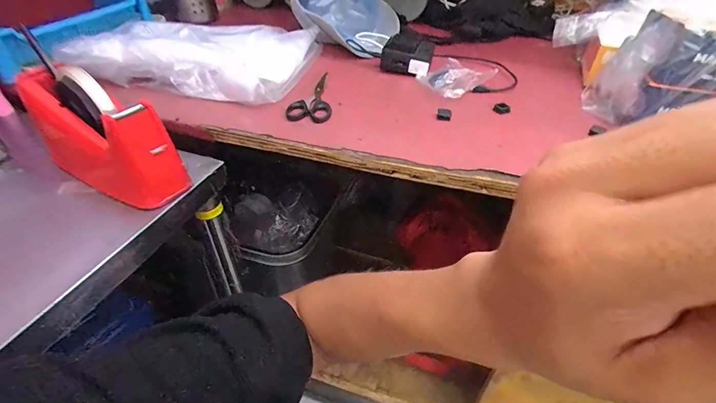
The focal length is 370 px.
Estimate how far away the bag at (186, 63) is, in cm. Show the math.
Endpoints: (52, 53), (313, 61)
Actual size ≈ 40.1 cm
Size in the image = √((313 - 52)² + (61 - 53)²) = 261 px
Depth = focal length · actual size / size in the image = 370 · 40.1 / 261 = 56.8 cm
